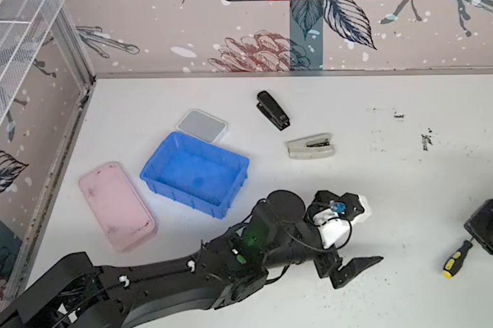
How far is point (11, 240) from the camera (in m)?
0.962
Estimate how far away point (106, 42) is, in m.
1.200
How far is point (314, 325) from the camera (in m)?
0.835
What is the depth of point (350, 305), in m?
0.856
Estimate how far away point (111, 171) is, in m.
1.020
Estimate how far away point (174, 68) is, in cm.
125.4
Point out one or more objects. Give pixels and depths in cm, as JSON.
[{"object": "grey plastic container", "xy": [201, 124], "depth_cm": 111.2}, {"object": "beige stapler", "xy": [313, 146], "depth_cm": 105.7}, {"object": "black stapler", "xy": [266, 102], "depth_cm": 112.5}]
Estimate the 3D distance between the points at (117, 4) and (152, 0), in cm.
8.5
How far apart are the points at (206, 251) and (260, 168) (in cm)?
44.1
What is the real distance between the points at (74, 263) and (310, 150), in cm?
64.4
